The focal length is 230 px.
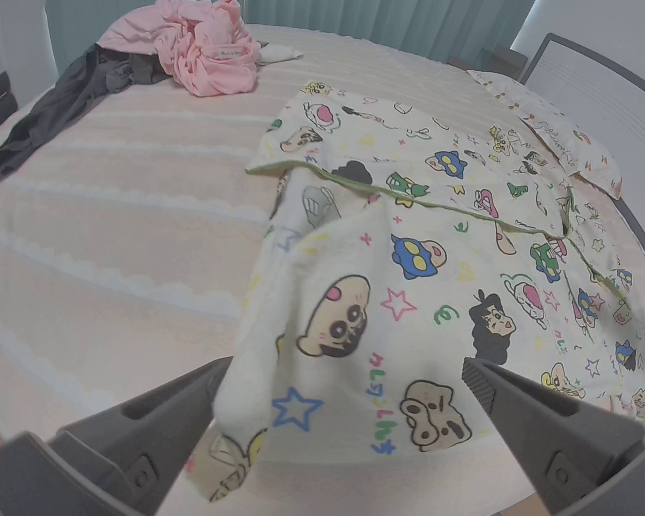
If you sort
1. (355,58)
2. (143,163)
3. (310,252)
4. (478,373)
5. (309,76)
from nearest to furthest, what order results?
(478,373)
(310,252)
(143,163)
(309,76)
(355,58)

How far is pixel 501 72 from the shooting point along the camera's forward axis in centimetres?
90.8

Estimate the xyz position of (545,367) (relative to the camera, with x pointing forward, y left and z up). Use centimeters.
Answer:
(13.3, -18.3, -9.6)

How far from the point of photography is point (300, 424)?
0.104 meters

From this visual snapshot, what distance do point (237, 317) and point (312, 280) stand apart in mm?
52

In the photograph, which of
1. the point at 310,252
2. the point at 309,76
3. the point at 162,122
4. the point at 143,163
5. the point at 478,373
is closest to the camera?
the point at 478,373

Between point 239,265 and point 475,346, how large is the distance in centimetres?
17.5

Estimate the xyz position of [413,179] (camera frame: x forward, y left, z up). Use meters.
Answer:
(0.233, -0.097, 0.085)

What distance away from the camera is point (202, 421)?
0.067 metres

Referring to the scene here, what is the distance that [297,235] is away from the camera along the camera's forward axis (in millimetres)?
154

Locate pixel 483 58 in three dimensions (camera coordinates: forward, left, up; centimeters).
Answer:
(100.5, -102.6, 132.1)

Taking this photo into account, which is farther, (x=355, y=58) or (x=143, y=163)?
(x=355, y=58)

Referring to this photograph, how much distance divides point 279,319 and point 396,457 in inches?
3.93

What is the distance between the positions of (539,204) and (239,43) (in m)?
0.561

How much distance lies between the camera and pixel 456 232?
198 millimetres

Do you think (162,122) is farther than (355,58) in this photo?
No

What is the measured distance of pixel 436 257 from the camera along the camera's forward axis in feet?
0.599

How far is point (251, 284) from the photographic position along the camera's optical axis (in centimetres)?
14.8

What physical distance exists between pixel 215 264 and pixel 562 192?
53.4 cm

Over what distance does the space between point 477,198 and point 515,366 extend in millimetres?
182

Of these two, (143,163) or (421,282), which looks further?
(143,163)

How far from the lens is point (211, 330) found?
13.1 centimetres

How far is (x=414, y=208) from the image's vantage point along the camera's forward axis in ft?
0.663
